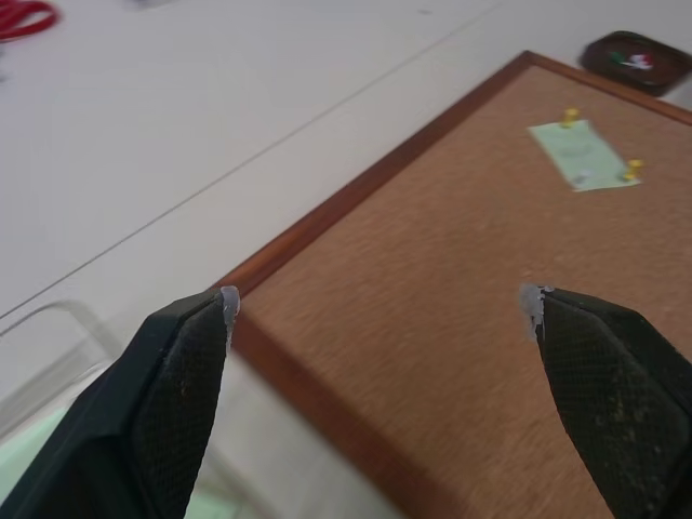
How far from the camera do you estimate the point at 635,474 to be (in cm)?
6.5

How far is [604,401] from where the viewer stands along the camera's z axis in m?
0.073

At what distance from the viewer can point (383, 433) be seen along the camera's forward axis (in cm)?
19.5

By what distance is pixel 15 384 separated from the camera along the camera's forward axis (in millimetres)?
212

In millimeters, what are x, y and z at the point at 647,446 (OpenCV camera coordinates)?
(45, 28, 63)

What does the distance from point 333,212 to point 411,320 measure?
0.295 feet

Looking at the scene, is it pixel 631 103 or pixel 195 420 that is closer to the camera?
pixel 195 420

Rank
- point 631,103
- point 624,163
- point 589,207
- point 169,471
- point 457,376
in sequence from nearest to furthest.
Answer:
point 169,471 → point 457,376 → point 589,207 → point 624,163 → point 631,103

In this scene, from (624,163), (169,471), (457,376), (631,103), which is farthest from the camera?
(631,103)

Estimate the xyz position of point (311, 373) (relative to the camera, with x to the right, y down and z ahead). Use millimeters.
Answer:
(-17, 56, 212)

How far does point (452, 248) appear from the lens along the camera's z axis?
26.2 centimetres

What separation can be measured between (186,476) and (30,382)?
0.194 m

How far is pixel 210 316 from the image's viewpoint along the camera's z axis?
0.293ft

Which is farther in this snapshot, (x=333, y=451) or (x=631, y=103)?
(x=631, y=103)

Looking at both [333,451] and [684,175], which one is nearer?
[333,451]

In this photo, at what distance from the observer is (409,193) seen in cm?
29.1

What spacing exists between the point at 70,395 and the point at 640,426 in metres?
0.236

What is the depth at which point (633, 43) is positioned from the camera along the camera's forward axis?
0.434 metres

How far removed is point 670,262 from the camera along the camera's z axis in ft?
0.847

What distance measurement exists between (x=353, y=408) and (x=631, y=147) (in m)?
0.300

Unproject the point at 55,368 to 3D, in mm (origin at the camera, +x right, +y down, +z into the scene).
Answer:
(-151, 56, 217)

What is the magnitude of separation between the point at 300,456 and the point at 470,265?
0.143m

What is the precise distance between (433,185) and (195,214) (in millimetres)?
164
